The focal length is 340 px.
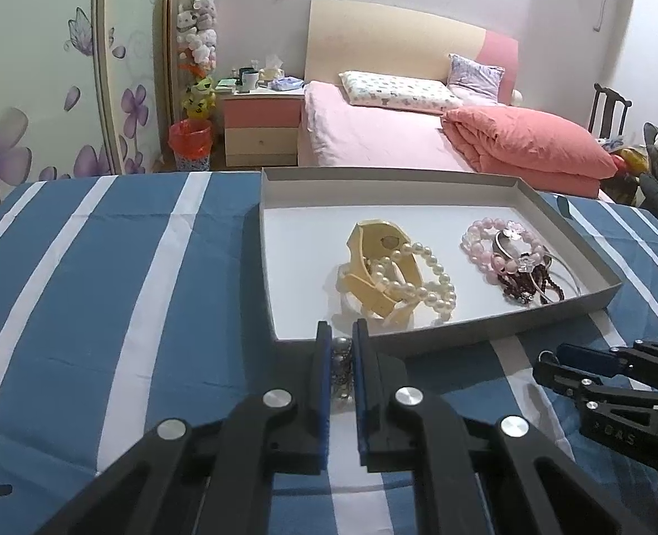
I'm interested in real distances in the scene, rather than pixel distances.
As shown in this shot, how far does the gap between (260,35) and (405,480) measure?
219.0cm

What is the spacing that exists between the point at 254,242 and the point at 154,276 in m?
0.092

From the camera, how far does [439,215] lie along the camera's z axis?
352 millimetres

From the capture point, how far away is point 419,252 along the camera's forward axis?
10.09 inches

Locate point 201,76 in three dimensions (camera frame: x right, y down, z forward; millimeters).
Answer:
(-746, -1082, 1651)

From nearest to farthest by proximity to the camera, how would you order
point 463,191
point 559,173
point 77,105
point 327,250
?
point 327,250, point 463,191, point 77,105, point 559,173

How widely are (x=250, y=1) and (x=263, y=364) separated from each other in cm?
213.3

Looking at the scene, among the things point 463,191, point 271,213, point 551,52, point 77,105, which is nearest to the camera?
point 271,213

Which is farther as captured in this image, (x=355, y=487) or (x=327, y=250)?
(x=327, y=250)

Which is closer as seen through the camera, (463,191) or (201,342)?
(201,342)

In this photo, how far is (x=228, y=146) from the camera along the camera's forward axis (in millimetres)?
1826

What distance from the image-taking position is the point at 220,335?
217mm

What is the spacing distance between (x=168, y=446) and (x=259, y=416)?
2.3cm

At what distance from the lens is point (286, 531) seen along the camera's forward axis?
0.130m

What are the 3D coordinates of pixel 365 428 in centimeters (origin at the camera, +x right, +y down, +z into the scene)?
(0.9, 3.9, 7.6)

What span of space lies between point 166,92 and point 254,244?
2.047 meters

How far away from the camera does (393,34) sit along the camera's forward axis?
5.586ft

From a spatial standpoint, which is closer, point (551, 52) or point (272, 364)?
point (272, 364)

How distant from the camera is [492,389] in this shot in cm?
19.9

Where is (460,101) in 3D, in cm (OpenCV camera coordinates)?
(76.3, -96.3, 171.9)

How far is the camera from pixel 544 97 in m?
2.067

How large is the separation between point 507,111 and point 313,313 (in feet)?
4.464

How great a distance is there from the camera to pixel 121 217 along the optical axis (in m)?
0.302
